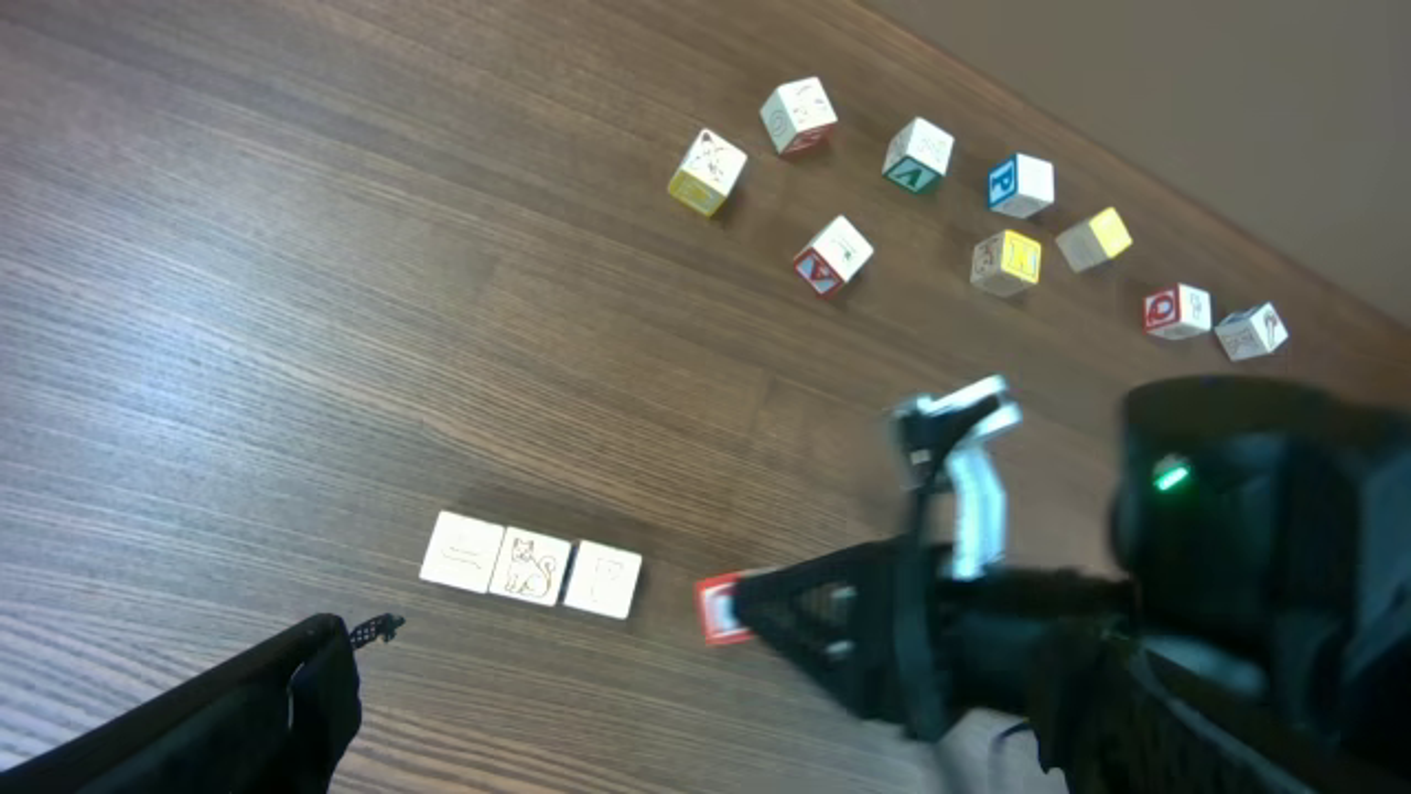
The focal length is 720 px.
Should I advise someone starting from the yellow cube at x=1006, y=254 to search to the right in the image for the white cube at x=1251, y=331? yes
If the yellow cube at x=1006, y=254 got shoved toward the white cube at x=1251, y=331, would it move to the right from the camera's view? yes
